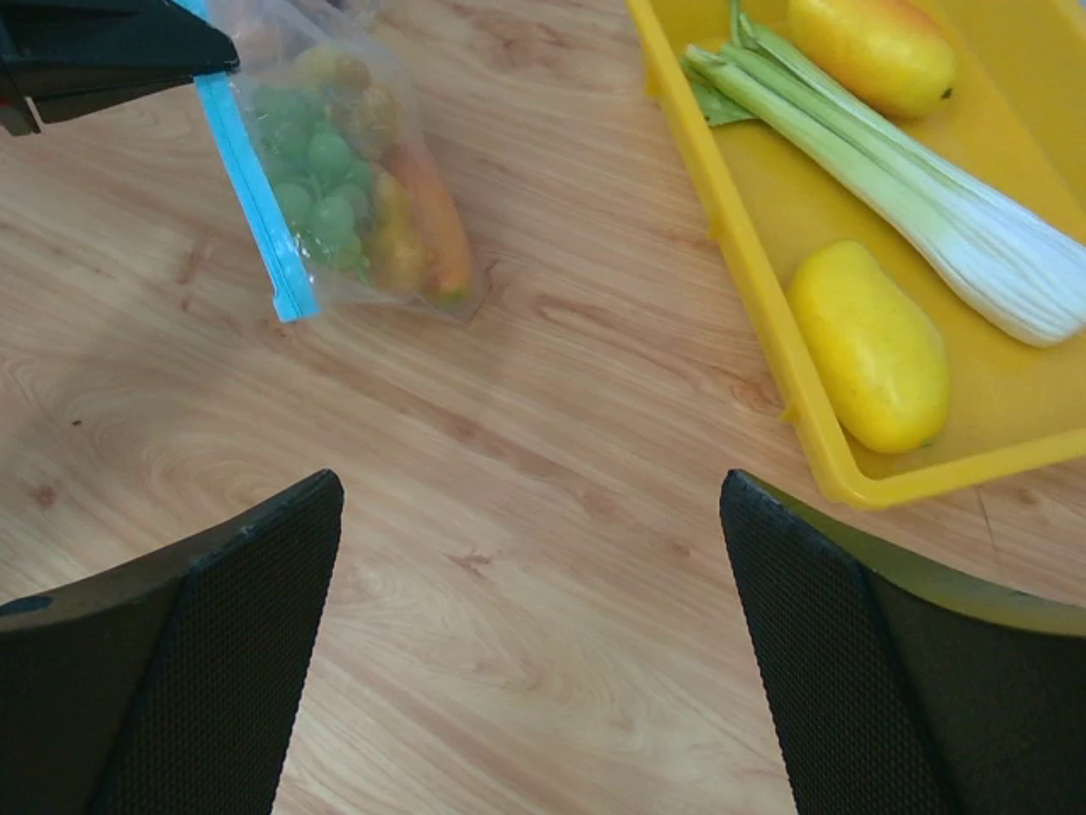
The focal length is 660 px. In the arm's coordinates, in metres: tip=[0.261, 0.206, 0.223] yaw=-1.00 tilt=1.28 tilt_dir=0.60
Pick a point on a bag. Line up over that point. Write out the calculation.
Bag: at (345, 199)
Going straight down, the gripper lands at: (569, 608)
Gap right in the picture ~ -0.091 m
Gap up in the picture ~ 0.160 m
Picture right, in the arm's axes = (cos(yaw), sin(yaw)) = (cos(-1.00), sin(-1.00)) = (0.540, -0.841)
Picture up, in the arm's axes = (-sin(yaw), cos(yaw)) = (0.841, 0.540)
Move = gap right * picture right + gap up * picture up = -0.091 * (0.540, -0.841) + 0.160 * (0.841, 0.540) = (0.085, 0.163) m
Target = tip + move = (0.261, 0.206) + (0.085, 0.163) = (0.346, 0.369) m
Length of the move = sqrt(0.085**2 + 0.163**2) = 0.184 m
Lined up already (within 0.02 m)? 0.184 >= 0.02, so no
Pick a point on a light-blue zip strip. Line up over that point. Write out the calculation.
Light-blue zip strip: at (296, 301)
Going straight down, the gripper lands at: (569, 608)
Gap right in the picture ~ -0.098 m
Gap up in the picture ~ 0.097 m
Picture right, in the arm's axes = (cos(yaw), sin(yaw)) = (cos(-1.00), sin(-1.00)) = (0.540, -0.841)
Picture up, in the arm's axes = (-sin(yaw), cos(yaw)) = (0.841, 0.540)
Move = gap right * picture right + gap up * picture up = -0.098 * (0.540, -0.841) + 0.097 * (0.841, 0.540) = (0.029, 0.135) m
Target = tip + move = (0.261, 0.206) + (0.029, 0.135) = (0.290, 0.341) m
Length of the move = sqrt(0.029**2 + 0.135**2) = 0.138 m
Lined up already (within 0.02 m)? 0.138 >= 0.02, so no
